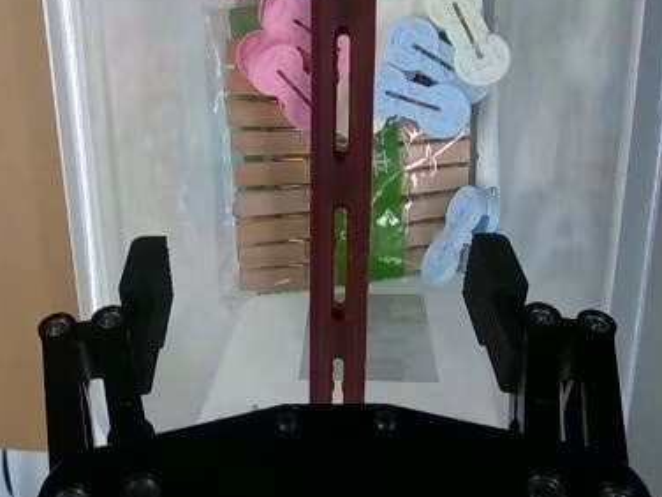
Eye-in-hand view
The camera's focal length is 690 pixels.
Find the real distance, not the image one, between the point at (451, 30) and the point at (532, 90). 63 millimetres
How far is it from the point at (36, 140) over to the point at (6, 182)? 37 millimetres
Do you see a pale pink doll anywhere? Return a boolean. false
